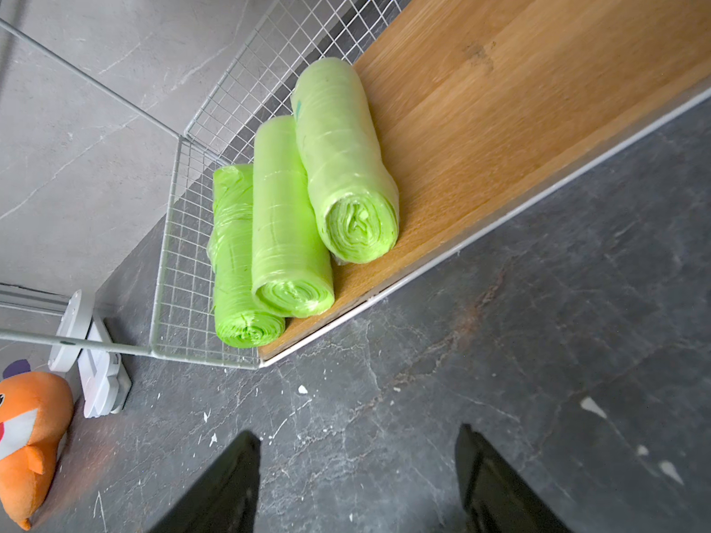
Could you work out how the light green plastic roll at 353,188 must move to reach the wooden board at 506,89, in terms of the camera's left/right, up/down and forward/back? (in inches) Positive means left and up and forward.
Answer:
[-3.2, 2.1, 0.6]
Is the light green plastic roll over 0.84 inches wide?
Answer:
yes
